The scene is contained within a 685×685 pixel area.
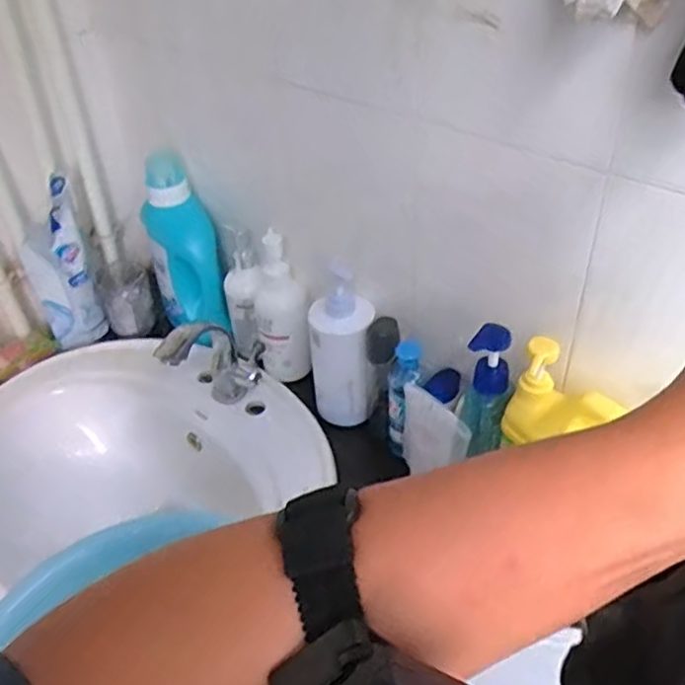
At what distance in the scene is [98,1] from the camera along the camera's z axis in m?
0.938

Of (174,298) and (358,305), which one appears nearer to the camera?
(358,305)

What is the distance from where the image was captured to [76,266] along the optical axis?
99.6cm

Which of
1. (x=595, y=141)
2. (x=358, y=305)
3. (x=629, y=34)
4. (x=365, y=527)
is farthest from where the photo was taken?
(x=358, y=305)

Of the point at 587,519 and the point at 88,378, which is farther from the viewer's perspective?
the point at 88,378

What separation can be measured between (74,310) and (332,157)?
47.0 cm

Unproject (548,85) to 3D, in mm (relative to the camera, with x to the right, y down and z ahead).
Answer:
(169, -211, 558)

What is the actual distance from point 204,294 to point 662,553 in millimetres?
881

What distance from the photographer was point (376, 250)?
845mm

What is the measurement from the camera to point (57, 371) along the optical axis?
999 mm

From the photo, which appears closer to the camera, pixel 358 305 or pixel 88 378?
pixel 358 305

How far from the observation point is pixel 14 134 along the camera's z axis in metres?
0.937

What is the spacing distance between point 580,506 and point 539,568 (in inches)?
0.83

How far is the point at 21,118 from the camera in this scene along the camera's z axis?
0.932 m

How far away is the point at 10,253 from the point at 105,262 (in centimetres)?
14.6

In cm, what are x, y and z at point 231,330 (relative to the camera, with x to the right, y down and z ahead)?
(-16.5, -1.8, 101.0)

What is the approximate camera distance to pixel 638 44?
492mm

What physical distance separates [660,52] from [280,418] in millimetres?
625

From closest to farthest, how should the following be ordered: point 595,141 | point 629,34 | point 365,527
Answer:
point 365,527
point 629,34
point 595,141

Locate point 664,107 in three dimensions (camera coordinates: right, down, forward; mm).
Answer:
(240, -175, 506)

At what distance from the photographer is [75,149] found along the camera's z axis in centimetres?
97.9

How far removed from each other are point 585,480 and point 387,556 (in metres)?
0.061

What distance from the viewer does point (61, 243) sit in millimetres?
983
